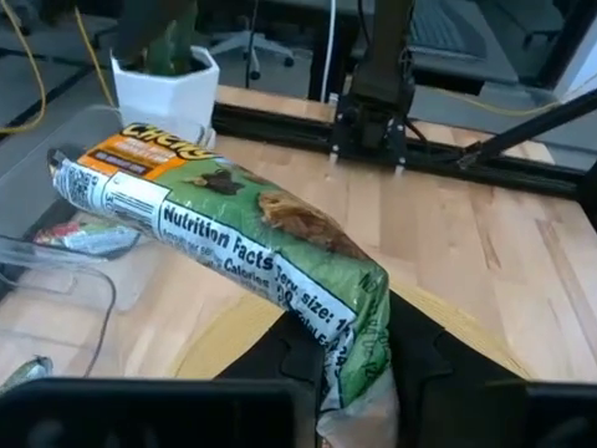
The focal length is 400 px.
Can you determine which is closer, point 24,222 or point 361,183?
point 24,222

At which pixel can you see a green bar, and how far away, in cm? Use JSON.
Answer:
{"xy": [224, 224], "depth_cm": 9.2}

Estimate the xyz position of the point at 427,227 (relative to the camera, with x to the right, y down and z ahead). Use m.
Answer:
(0.182, 0.005, 0.574)

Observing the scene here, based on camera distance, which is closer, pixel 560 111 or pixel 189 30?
pixel 189 30

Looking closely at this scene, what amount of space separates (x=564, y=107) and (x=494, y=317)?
0.339 m

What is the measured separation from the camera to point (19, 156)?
204.0cm

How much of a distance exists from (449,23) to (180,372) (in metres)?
1.004

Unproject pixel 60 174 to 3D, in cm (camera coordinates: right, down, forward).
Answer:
(-6.5, -1.3, 10.8)

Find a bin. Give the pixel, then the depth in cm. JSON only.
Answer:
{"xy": [39, 230], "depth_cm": 44.0}

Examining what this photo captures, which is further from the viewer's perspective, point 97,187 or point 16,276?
point 16,276

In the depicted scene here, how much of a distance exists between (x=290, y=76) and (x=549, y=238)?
2.751 m

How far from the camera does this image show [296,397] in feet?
0.130

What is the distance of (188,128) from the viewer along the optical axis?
54.1cm

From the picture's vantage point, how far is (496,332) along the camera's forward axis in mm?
452

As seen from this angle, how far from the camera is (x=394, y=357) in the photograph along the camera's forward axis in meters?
0.067

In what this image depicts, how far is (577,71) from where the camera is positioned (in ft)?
9.592

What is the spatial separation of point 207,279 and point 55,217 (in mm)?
196

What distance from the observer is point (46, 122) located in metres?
2.294

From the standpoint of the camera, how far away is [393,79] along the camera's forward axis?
56.4 centimetres
